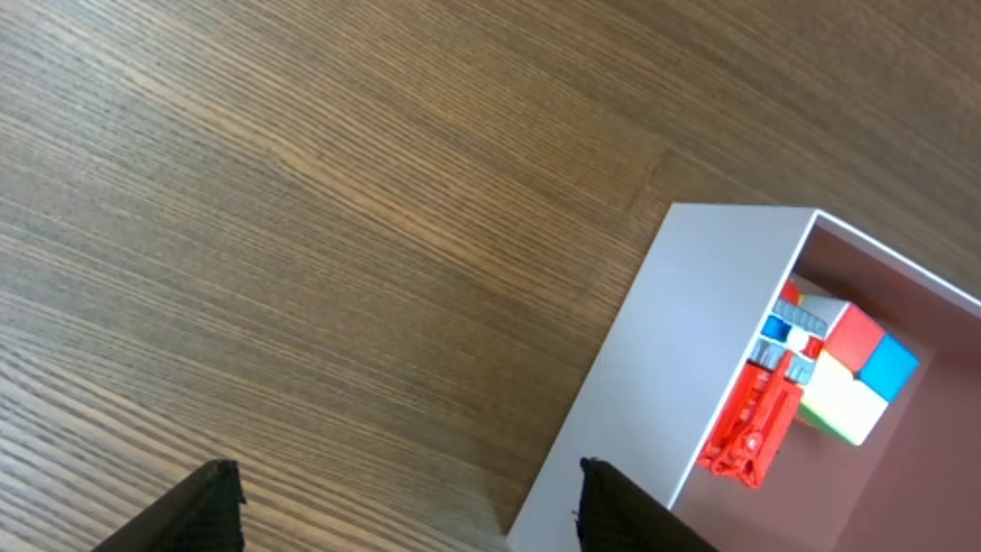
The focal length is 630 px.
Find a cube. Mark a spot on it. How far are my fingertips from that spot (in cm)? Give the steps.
Where the fingertips would meet: pixel (408, 492), depth ~ 9.5 cm
Cube: pixel (892, 363), depth ~ 28.4 cm
Ahead = object depth - fingertip depth = 28.4 - 9.5 = 18.9 cm
Right of the fingertips ~ 21.9 cm
Down from the fingertips ~ 0.9 cm
Total distance = sqrt(ahead**2 + right**2 + down**2) = sqrt(18.9**2 + 21.9**2 + 0.9**2) = 28.9 cm
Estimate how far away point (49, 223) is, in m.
0.263
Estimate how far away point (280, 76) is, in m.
0.273
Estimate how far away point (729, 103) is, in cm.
31.1
